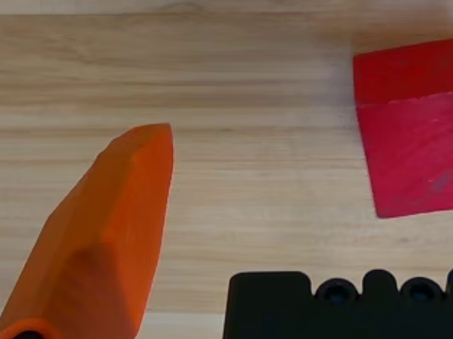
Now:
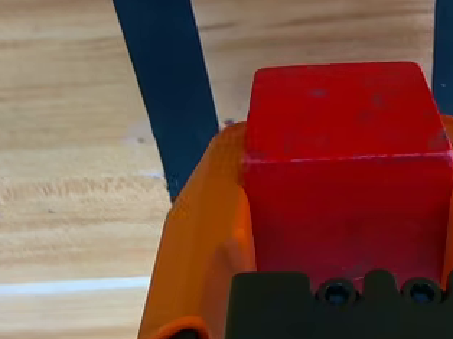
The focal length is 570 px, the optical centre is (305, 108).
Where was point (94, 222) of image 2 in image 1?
out of view
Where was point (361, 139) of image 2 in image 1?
moved
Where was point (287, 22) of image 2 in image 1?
out of view
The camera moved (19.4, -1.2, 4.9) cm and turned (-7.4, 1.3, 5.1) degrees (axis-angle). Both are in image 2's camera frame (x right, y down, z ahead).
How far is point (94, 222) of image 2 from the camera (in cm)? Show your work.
Same point in image 1: out of view, so can't triangulate
Depth ≈ 18.9 cm
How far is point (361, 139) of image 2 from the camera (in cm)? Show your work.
Same point in image 1: it moved, so can't triangulate
Depth ≈ 11.2 cm
